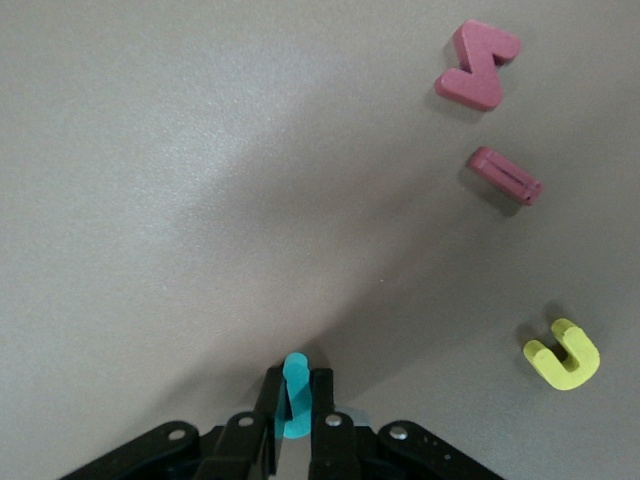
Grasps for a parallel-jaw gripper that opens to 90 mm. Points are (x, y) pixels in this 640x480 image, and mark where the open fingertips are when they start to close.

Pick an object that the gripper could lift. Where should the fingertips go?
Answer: [[446, 131], [513, 4]]

